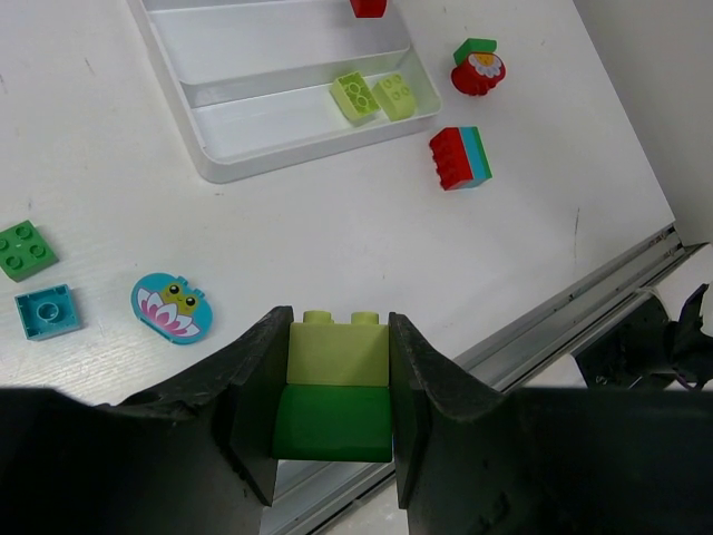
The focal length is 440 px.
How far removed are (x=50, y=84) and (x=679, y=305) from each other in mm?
797

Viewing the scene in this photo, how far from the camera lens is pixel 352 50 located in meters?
0.490

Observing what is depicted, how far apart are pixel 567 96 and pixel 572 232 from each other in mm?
219

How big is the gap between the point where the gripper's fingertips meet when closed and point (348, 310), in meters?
0.275

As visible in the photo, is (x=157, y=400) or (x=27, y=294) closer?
(x=157, y=400)

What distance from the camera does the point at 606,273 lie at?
24.23 inches

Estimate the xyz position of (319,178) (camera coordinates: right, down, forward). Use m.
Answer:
(-0.038, -0.093, 0.441)

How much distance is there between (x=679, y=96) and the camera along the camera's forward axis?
0.676m

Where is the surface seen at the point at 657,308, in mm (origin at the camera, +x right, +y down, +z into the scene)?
(421, 51, 604)

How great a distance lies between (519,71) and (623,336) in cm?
38.6

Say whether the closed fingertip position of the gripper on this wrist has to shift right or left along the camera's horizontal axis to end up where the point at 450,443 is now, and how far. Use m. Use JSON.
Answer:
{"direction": "right", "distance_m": 0.016}

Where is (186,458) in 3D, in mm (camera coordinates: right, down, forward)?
(-23, 25, 58)

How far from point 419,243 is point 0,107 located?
0.385 metres

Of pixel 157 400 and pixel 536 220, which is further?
pixel 536 220

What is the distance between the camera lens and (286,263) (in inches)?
16.07

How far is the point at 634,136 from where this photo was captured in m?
0.699

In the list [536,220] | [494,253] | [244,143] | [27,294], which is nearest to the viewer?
[27,294]

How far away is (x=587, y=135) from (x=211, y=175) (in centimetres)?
55.4

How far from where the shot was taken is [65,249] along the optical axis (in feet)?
1.099

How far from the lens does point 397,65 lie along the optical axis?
0.497m

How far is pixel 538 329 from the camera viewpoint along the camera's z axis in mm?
535

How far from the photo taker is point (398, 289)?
45.2cm

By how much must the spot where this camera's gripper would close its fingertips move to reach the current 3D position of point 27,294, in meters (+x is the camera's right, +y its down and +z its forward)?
(-0.222, -0.001, 0.150)

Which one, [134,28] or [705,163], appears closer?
[134,28]

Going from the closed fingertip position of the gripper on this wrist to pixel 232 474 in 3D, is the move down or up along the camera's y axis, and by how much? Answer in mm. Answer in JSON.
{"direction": "down", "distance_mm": 19}

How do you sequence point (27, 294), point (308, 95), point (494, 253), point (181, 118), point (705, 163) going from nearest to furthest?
point (27, 294) < point (181, 118) < point (308, 95) < point (494, 253) < point (705, 163)

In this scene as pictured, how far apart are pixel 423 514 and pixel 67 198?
374 millimetres
